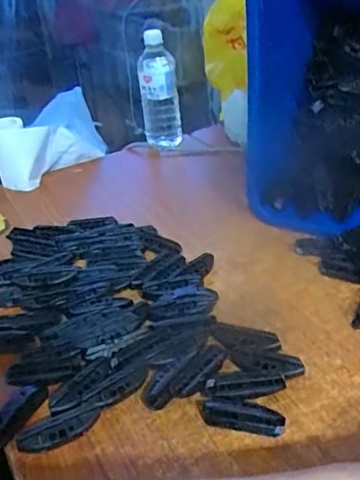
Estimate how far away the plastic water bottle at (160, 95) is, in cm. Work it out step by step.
Endpoints: (152, 28), (164, 147)
Physical span ≈ 22.4 cm
Span in the image = √((164 − 152)² + (147 − 28)²) = 120 px
Focal length ≈ 500 px
Depth = focal length × physical span ÷ span in the image = 500 × 22.4 ÷ 120 = 93.3 cm
